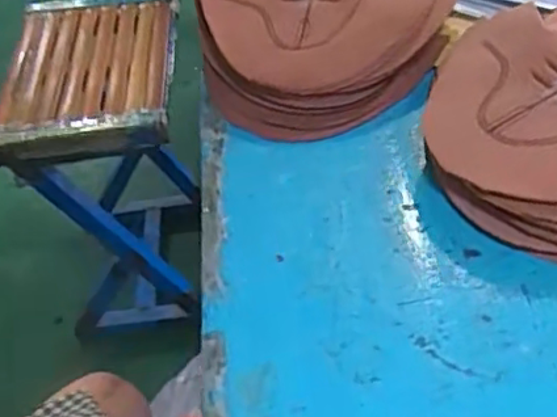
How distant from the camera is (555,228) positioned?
42.4 cm

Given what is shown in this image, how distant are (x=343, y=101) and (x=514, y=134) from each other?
0.448 ft

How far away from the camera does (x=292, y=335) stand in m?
0.423

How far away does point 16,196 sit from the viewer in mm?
1458

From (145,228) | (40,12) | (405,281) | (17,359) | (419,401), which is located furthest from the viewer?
(145,228)

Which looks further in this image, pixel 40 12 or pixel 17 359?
pixel 17 359

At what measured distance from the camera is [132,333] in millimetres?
1329

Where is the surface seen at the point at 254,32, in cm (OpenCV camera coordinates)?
(-1.7, -13.4, 54.7)

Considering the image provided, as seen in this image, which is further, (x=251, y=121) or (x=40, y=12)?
(x=40, y=12)

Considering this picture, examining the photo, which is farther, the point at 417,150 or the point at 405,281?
the point at 417,150

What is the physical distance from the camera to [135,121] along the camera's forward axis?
97.5 cm

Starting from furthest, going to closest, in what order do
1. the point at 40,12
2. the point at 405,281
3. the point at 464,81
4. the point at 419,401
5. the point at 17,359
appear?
the point at 17,359, the point at 40,12, the point at 464,81, the point at 405,281, the point at 419,401

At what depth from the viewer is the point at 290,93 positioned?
0.532m

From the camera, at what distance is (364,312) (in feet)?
1.408

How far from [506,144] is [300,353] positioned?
178 millimetres

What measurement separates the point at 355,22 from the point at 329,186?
0.459 ft

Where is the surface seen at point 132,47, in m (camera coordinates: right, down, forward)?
(-0.235, -0.263, 1.195)

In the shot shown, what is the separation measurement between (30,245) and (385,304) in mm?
1080

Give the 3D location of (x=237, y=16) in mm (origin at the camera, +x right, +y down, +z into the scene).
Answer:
(-31, -149, 558)

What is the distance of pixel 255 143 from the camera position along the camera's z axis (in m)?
0.540

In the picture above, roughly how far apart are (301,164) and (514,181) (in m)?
0.155

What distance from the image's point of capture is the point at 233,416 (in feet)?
1.296

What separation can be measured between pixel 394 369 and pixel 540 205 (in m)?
0.128
